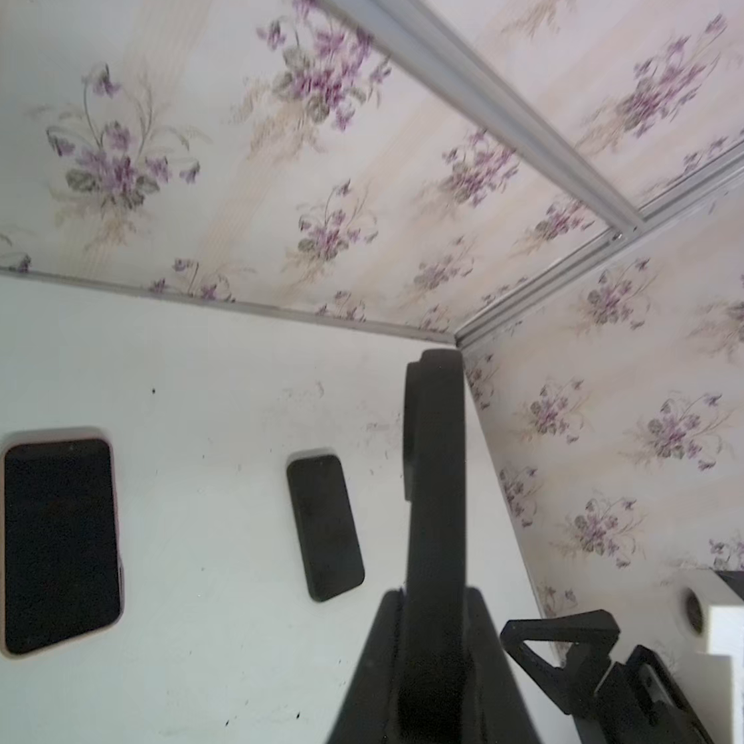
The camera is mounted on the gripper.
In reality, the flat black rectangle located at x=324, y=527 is 7.1 centimeters wide.
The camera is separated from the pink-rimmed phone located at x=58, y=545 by 35.4 centimeters.
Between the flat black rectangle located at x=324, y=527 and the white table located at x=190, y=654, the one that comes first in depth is the white table.
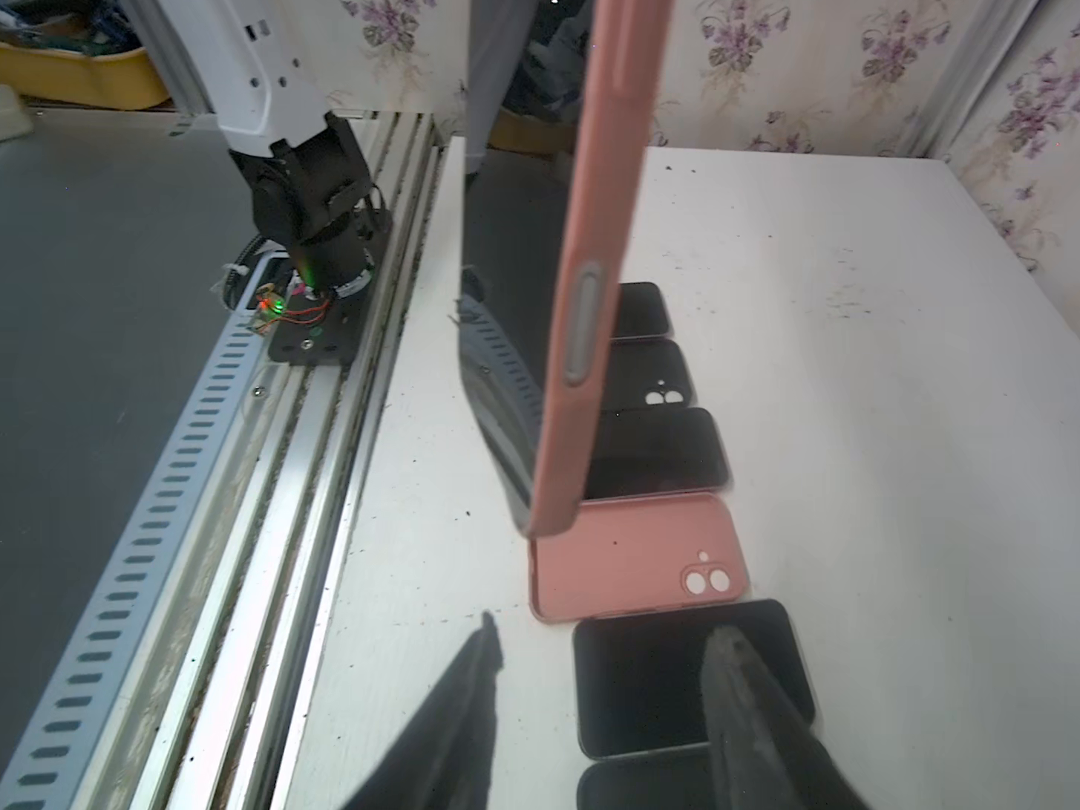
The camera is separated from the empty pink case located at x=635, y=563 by 35.8 centimeters.
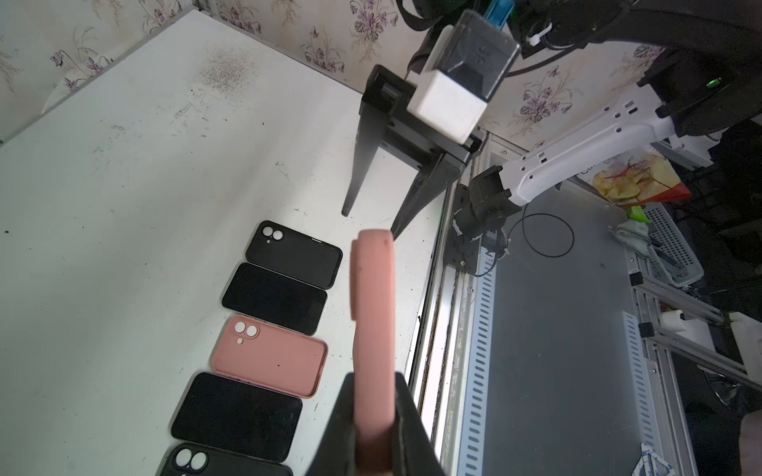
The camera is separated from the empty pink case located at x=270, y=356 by 39.1 centimeters.
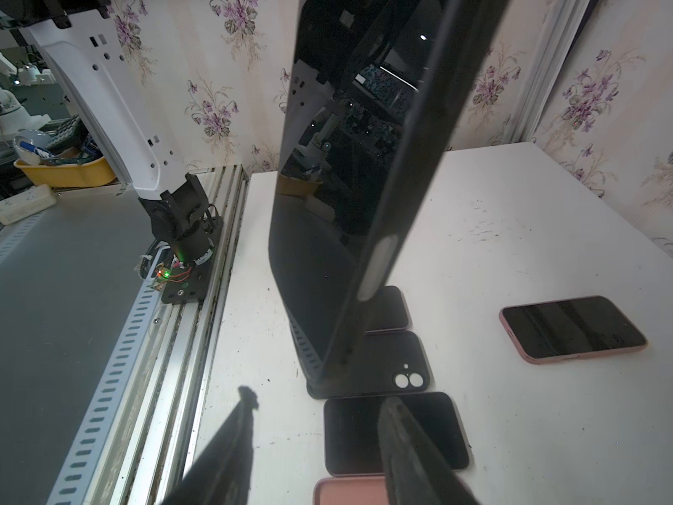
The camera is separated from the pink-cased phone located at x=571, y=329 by 36.7 centimeters.
